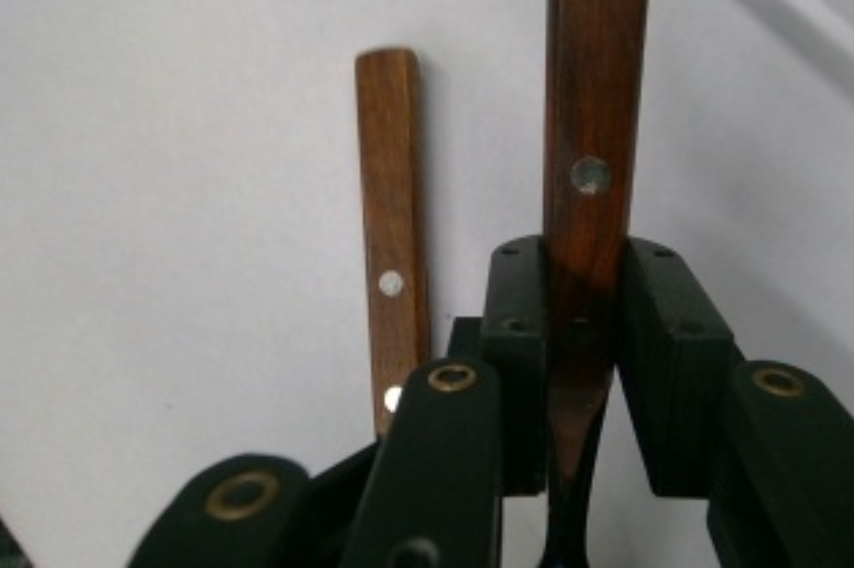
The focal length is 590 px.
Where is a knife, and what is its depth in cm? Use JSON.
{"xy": [394, 225], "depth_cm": 14.0}
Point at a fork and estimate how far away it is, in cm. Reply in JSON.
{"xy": [598, 77], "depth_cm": 8.1}
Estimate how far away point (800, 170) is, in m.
0.142
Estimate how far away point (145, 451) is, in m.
0.150
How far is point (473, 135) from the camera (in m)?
0.153
